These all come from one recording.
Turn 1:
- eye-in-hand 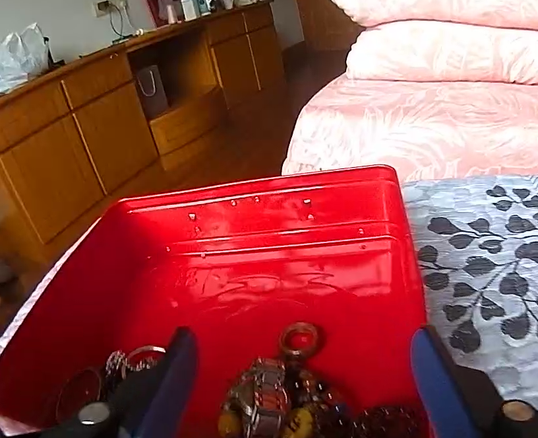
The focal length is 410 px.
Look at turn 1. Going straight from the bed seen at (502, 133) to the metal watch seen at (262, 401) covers 63.2 cm.
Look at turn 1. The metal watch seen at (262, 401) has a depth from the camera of 19.8 cm.
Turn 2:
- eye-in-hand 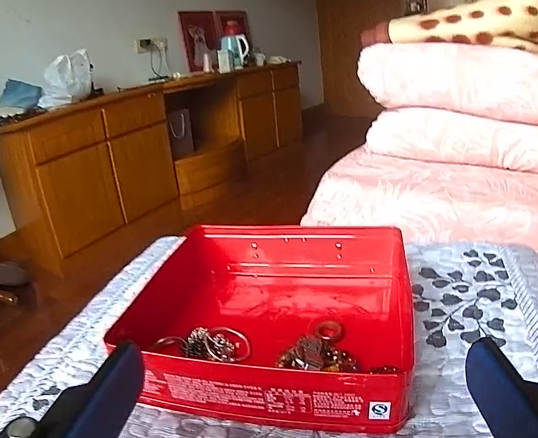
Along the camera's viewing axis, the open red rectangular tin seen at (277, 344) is 38.3 cm out.
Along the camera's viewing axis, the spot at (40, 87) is 176.5 cm out.
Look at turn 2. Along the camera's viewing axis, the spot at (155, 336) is 38.5 cm out.
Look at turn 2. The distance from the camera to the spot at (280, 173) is 257.7 cm.
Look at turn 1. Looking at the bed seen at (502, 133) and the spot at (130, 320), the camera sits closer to the spot at (130, 320).
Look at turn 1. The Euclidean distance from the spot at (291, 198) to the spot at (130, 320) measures 16.8 cm.
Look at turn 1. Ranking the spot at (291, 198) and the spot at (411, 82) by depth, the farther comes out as the spot at (411, 82).
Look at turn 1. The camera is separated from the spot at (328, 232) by 33.3 cm.
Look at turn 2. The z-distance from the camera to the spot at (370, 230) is 44.7 cm.
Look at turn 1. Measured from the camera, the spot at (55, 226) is 152.0 cm away.
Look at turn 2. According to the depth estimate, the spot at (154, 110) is 191.4 cm from the camera.
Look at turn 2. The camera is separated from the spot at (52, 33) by 176.8 cm.
